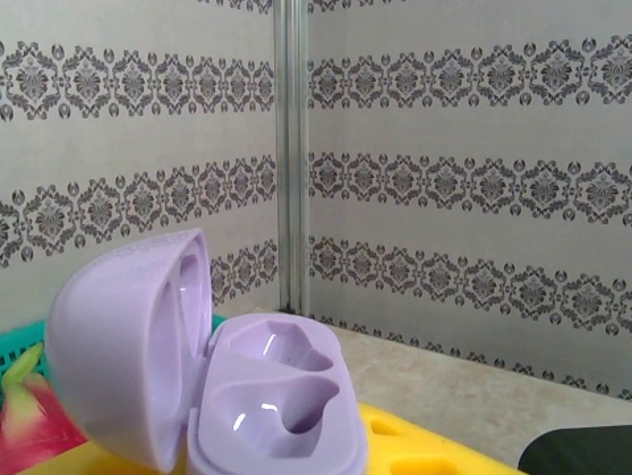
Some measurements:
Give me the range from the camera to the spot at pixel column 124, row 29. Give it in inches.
From the lens, the spot at pixel column 124, row 29 is about 21.6 inches away.
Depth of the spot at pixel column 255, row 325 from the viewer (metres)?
The z-distance from the camera to the spot at pixel column 255, row 325 is 0.088 metres.
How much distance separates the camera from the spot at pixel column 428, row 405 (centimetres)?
The camera is separated from the spot at pixel column 428, row 405 by 55.3 centimetres.
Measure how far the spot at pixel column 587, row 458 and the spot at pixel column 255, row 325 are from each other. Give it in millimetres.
From the spot at pixel column 587, row 458 to the spot at pixel column 255, row 325 it is 93 millimetres.
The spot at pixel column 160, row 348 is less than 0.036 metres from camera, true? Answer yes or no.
No.
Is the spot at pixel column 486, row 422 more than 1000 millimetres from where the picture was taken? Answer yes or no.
No.
